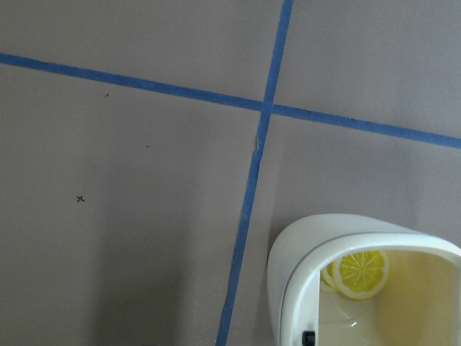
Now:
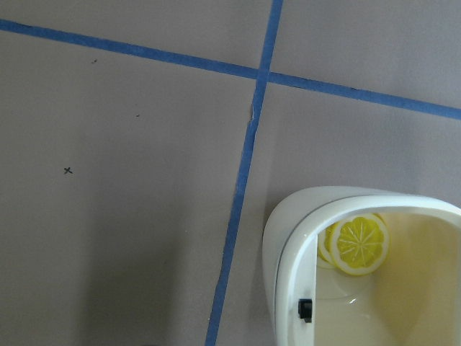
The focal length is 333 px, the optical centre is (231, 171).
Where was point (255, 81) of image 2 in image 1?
[259, 112]
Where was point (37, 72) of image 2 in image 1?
[53, 105]
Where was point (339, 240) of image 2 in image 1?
[341, 265]
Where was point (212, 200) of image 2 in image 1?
[219, 227]
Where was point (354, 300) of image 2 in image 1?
[356, 323]
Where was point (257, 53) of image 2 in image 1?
[261, 86]
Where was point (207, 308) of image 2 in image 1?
[214, 331]
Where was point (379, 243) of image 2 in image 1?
[380, 268]
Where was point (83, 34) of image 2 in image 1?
[96, 69]
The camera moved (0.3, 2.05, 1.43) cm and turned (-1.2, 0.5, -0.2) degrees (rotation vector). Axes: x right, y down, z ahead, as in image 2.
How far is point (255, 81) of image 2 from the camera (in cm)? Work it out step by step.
Match in image 1: (259, 112)
Lens distortion: small
Without the rotation = (259, 112) rotated by (1.2, -0.5, 0.2) degrees = (256, 105)
Shift in y = 105 - 81 = 24 px
Pixels from centre = 105 - 171 = -66 px
Depth = (focal length × move down - pixels from centre × move ahead) / shift = (333 × 2.05 - (-66) × 1.43) / 24 = (682.65 - (-94.38)) / 24 = 777.03 / 24 = 32.4 cm
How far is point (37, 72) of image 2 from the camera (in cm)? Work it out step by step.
Match in image 1: (53, 105)
Lens distortion: small
Without the rotation = (53, 105) rotated by (1.2, -0.5, 0.2) degrees = (49, 97)
Shift in y = 97 - 72 = 25 px
Pixels from centre = 97 - 171 = -74 px
Depth = (focal length × move down - pixels from centre × move ahead) / shift = (333 × 2.05 - (-74) × 1.43) / 25 = (682.65 - (-105.82)) / 25 = 788.47 / 25 = 31.5 cm
